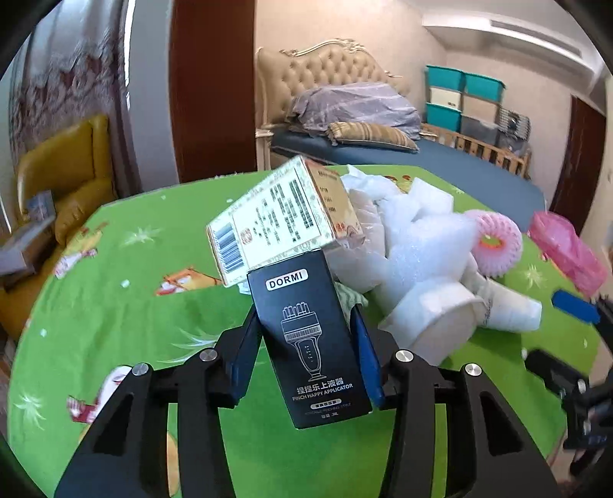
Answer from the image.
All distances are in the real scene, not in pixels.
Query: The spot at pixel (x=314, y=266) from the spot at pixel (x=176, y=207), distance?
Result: approx. 13.1 inches
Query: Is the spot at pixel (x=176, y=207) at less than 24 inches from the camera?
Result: yes
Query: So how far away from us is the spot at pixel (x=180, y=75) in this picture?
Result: approx. 18.2 inches
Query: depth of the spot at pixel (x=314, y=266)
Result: approx. 4.3 inches
